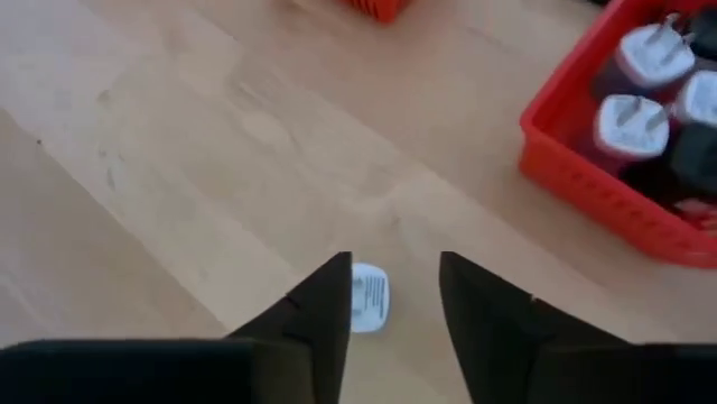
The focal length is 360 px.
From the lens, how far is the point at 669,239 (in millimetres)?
147

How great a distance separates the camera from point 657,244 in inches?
6.24

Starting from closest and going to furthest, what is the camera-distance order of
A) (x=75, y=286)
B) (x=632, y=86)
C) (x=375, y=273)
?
(x=375, y=273) → (x=632, y=86) → (x=75, y=286)

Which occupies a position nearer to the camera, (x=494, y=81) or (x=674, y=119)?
(x=674, y=119)

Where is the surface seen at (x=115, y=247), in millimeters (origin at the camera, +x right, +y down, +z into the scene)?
(-146, 25, 214)

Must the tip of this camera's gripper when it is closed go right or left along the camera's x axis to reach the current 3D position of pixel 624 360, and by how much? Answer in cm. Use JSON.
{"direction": "right", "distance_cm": 1.9}

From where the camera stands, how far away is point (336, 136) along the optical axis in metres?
0.223

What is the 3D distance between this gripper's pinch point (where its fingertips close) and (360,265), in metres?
0.053

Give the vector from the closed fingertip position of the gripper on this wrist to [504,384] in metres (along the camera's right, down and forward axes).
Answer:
(0.017, 0.015, -0.041)

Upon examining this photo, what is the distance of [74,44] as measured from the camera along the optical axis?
26.6cm

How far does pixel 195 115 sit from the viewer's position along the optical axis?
23.7cm

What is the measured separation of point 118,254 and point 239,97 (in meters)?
0.121

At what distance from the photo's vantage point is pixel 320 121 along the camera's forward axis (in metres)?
0.227

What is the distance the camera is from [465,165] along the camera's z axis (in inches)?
8.24

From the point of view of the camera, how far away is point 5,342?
203mm

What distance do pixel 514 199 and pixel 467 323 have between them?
0.440ft

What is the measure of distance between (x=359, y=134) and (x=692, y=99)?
165 millimetres

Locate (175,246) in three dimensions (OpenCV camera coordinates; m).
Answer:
(-0.108, 0.024, 0.211)

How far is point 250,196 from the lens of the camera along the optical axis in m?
0.216

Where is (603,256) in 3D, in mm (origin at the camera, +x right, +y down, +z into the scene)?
(125, 26, 187)

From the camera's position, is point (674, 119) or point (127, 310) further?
point (127, 310)

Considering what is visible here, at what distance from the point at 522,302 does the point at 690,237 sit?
11.2 cm

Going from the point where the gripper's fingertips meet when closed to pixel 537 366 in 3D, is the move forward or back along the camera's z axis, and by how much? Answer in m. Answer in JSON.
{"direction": "back", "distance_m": 0.051}

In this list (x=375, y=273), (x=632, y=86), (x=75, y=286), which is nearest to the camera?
(x=375, y=273)

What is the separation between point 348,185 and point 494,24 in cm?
14.5

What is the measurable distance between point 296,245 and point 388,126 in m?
0.090
